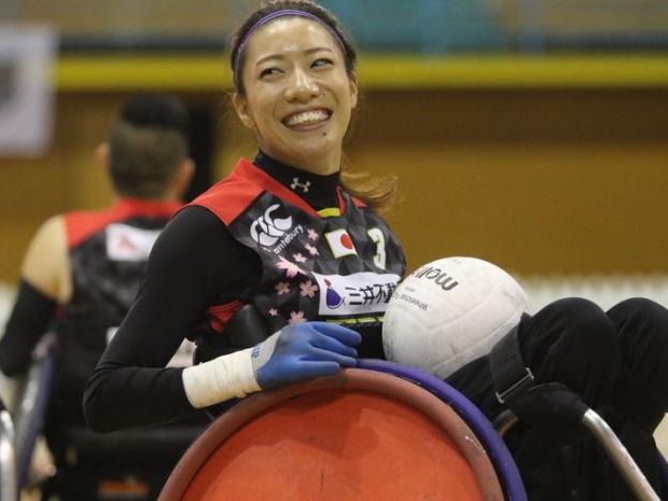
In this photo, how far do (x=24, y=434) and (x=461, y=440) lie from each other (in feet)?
11.1

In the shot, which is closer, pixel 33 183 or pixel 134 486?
pixel 134 486

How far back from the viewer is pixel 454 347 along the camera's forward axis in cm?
462

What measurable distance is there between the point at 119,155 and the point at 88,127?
15.4 meters

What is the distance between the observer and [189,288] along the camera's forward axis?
452cm

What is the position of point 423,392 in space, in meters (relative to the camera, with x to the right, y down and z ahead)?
(0.15, 0.23, 4.10)

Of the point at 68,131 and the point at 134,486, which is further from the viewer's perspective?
the point at 68,131

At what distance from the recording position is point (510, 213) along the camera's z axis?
23465 mm

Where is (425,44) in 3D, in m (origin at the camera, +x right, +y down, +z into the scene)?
(0.84, -1.89, 23.26)

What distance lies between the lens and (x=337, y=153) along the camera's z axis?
5.30m

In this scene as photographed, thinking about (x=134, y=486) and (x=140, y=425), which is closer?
(x=140, y=425)

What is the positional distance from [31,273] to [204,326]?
3.14 metres

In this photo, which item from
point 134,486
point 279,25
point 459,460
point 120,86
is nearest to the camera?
point 459,460

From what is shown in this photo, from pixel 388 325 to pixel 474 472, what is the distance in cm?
77

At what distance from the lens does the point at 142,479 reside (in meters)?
7.72

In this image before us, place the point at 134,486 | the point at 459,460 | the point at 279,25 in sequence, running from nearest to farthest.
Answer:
the point at 459,460
the point at 279,25
the point at 134,486

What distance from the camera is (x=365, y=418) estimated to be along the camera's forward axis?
4180 mm

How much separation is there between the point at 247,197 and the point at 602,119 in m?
18.9

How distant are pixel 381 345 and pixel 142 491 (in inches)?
113

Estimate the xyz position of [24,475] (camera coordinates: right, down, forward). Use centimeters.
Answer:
(-87, 63, 710)

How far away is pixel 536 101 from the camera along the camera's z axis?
2332 centimetres

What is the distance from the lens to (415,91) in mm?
23264

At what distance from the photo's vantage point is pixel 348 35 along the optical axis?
17.9ft
